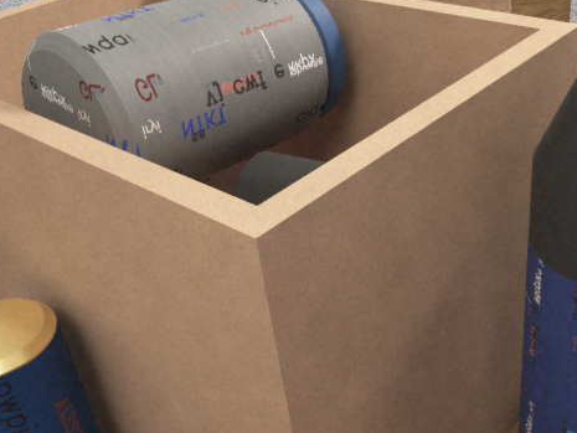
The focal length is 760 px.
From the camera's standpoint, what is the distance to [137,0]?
19.69 inches

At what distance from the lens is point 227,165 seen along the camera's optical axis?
0.38 metres

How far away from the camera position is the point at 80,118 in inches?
13.03

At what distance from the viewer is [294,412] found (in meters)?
0.26

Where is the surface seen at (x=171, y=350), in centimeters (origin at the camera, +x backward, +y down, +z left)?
(-29.9, 5.2, 4.5)

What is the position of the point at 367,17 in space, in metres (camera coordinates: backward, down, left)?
(-0.398, -0.105, -0.042)

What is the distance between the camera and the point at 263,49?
1.181ft

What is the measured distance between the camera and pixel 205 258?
243 millimetres

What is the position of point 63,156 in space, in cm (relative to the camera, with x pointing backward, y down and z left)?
(-28.3, -2.2, 8.1)

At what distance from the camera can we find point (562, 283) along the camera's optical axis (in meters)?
0.29

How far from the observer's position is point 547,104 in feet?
1.07

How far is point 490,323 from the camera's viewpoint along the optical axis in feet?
1.16
